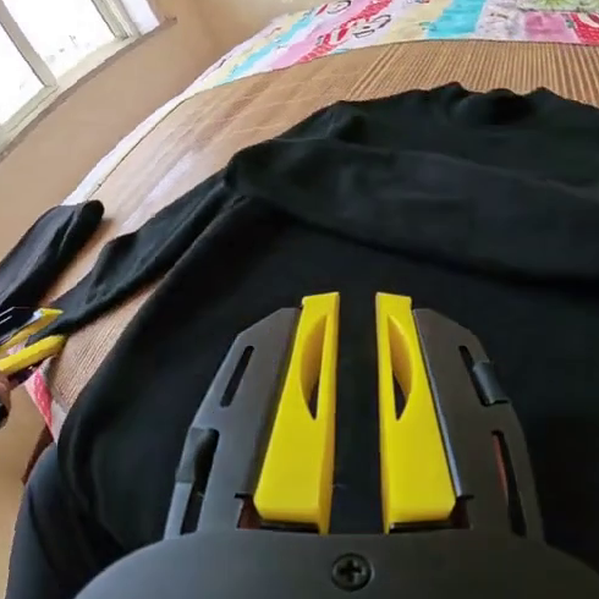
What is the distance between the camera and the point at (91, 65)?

That's 51.9 in.

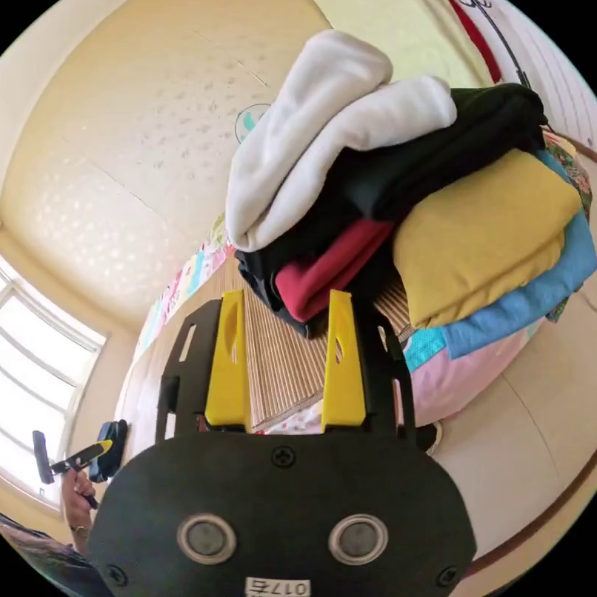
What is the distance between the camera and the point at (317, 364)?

That's 14.9 in.

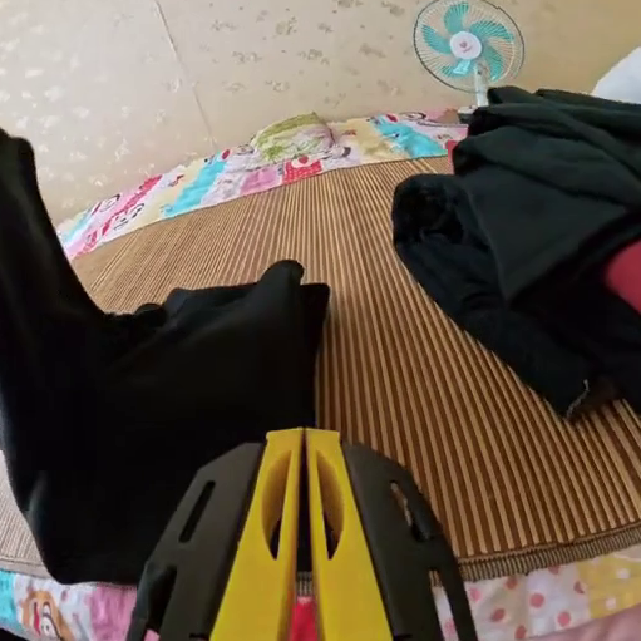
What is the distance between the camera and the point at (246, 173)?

That's 46.7 in.

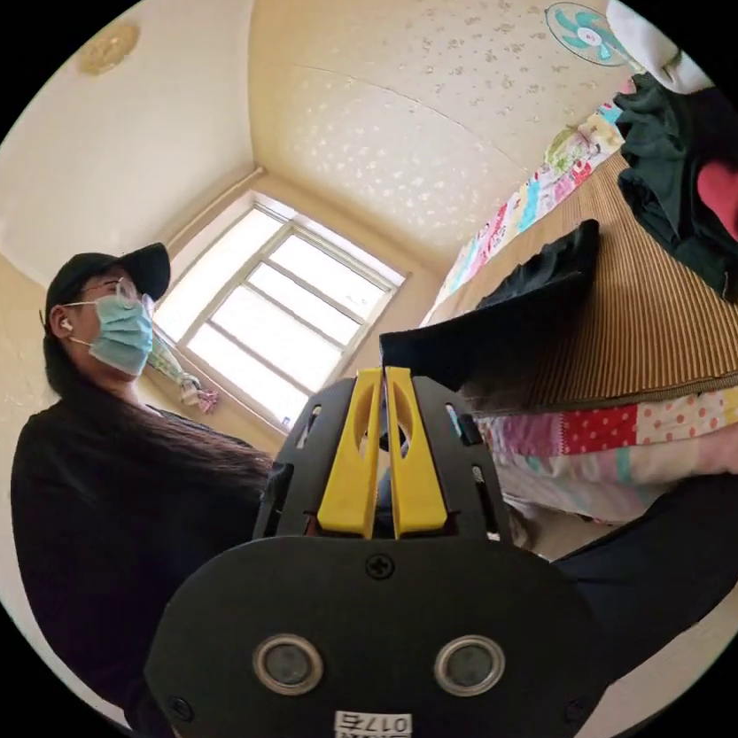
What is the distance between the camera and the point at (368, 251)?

That's 95.0 in.

